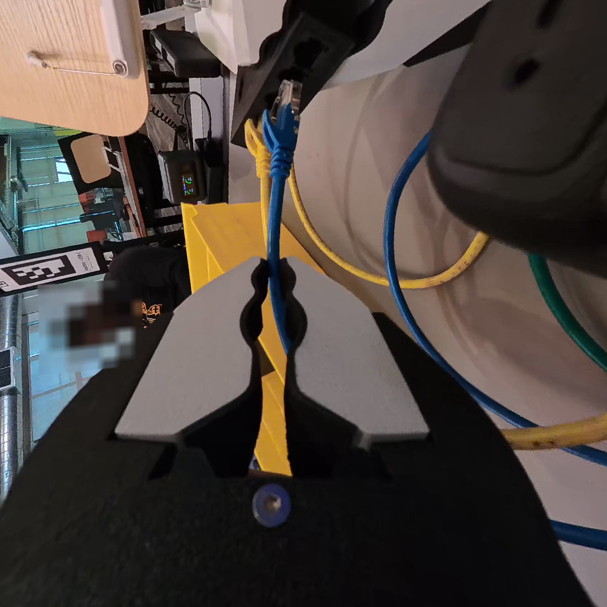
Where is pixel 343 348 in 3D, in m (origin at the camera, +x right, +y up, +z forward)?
(0.010, -0.011, 0.085)

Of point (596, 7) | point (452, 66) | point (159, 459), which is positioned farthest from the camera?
point (452, 66)

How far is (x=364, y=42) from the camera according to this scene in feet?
0.39

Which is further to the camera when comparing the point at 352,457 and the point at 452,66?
the point at 452,66

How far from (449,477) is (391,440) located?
0.035 ft

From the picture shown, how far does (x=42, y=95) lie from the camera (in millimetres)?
285

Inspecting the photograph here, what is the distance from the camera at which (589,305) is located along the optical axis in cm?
15.2

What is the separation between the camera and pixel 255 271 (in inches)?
4.43

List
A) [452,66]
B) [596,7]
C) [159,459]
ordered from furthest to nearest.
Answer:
[452,66]
[159,459]
[596,7]

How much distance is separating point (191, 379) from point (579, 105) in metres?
0.07

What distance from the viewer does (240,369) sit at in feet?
0.25

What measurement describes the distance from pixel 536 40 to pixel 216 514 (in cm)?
6.9

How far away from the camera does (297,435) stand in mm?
79

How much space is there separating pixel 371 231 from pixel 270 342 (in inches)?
4.61

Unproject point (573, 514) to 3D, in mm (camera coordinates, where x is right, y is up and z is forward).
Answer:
(144, -112, 191)

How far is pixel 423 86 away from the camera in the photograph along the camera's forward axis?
179 millimetres

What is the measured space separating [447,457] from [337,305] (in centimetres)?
4.8

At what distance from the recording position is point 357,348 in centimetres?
8.5

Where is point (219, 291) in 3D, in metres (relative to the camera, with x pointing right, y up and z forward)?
(-0.028, 0.004, 0.102)

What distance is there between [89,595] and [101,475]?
0.060 feet

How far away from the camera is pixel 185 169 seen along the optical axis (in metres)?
0.46

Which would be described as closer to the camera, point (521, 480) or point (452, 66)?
point (521, 480)
